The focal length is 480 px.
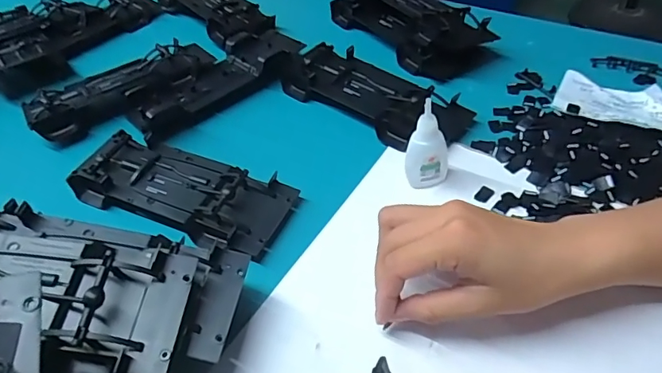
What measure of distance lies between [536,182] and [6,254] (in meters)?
0.377

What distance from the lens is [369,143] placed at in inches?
18.04

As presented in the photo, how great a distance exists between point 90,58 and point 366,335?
19.58 inches

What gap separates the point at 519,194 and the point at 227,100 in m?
0.301

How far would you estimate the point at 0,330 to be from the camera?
147 millimetres

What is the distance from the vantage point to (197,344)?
28.4 centimetres

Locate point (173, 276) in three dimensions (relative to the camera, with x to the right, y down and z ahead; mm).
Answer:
(-93, 53, 284)

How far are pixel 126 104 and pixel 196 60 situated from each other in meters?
0.090

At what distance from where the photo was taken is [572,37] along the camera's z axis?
0.552 m

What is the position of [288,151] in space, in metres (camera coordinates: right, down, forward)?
(-0.042, -0.034, 0.480)

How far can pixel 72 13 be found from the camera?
0.602 meters

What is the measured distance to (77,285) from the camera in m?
0.276

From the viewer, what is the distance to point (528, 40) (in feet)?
1.815

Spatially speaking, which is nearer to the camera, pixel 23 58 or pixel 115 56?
pixel 23 58

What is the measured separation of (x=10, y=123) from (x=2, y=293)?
40.8 cm

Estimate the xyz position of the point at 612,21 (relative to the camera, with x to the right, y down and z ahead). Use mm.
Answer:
(1226, -716, 2111)

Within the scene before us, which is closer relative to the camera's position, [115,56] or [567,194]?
[567,194]

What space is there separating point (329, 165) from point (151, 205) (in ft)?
0.539

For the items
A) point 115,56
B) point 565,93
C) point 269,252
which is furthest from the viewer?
point 115,56

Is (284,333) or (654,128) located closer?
(284,333)

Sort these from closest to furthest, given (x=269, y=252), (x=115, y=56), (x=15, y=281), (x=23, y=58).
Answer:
(x=15, y=281) < (x=269, y=252) < (x=23, y=58) < (x=115, y=56)

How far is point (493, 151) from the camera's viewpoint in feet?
1.411

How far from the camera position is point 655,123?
431mm
